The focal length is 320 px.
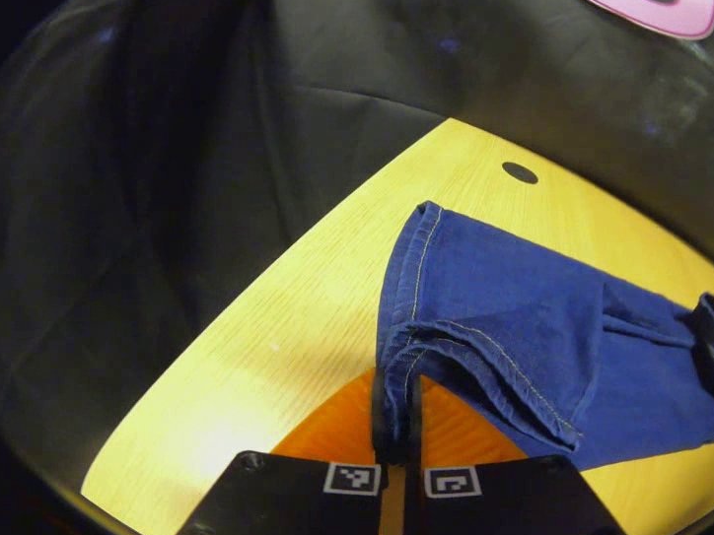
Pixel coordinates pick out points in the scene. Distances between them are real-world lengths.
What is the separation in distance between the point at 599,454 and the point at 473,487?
0.453 feet

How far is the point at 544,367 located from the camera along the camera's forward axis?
0.484 feet

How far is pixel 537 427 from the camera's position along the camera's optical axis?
12.3 centimetres

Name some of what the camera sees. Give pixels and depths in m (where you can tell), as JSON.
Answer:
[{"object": "wooden table", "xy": [286, 329]}, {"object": "hemmed cuffs", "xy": [405, 309], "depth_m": 0.175}]

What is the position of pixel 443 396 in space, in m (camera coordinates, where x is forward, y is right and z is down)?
(0.112, 0.032, 0.059)

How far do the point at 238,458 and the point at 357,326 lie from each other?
0.381 ft

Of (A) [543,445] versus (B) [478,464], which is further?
(A) [543,445]

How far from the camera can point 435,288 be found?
0.19 m

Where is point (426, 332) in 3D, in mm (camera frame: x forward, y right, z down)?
(156, 35, 38)

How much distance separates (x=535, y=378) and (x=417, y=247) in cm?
12.0

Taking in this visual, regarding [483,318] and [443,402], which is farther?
[483,318]

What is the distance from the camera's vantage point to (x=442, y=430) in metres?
0.09

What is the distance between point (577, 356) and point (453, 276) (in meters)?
0.10

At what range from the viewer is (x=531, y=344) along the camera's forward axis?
0.16 meters

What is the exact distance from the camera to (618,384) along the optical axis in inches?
5.67

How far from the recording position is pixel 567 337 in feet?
0.54

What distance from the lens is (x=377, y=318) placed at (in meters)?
0.18

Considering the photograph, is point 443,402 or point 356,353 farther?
point 356,353
